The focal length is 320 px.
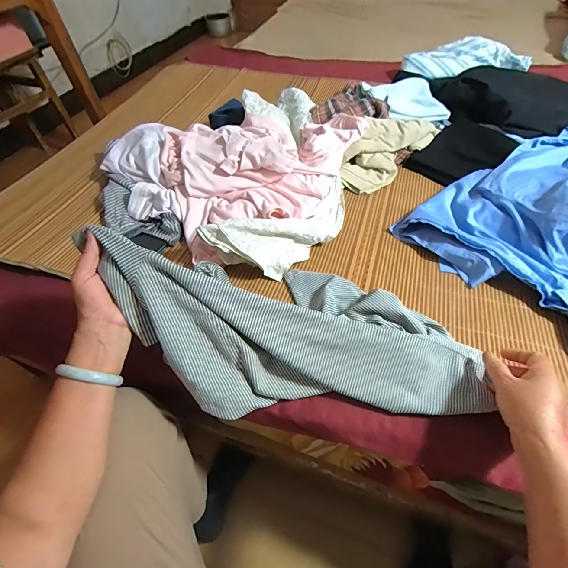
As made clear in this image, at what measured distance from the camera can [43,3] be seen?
1.021 meters

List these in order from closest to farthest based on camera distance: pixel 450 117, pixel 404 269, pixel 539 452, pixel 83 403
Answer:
1. pixel 539 452
2. pixel 83 403
3. pixel 404 269
4. pixel 450 117

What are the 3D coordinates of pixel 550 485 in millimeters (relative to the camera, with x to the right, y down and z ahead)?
(240, 183, 291)

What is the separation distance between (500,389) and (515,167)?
0.488 m

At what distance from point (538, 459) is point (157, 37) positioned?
2.854 metres

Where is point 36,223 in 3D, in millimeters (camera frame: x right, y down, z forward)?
(-518, -126, 674)

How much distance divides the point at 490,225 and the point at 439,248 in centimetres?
11.9

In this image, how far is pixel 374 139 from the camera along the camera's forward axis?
0.744 meters

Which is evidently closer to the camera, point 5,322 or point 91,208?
point 5,322

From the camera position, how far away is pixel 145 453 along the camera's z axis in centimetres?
44.7

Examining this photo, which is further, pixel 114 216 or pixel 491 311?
pixel 114 216

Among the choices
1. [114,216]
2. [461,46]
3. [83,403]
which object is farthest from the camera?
[461,46]

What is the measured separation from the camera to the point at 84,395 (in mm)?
374

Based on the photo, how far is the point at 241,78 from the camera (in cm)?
105.7

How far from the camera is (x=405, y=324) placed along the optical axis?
45.4 cm

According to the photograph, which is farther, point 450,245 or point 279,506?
point 279,506

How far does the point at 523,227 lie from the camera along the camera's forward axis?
56.4cm

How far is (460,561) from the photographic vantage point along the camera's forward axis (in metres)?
0.595

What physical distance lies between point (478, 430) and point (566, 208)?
1.276 feet

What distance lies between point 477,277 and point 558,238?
0.464 feet

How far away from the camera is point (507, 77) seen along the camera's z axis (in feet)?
2.634

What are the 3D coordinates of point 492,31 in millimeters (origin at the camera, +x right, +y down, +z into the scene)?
(864, -1047, 1335)

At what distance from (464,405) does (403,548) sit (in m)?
0.469
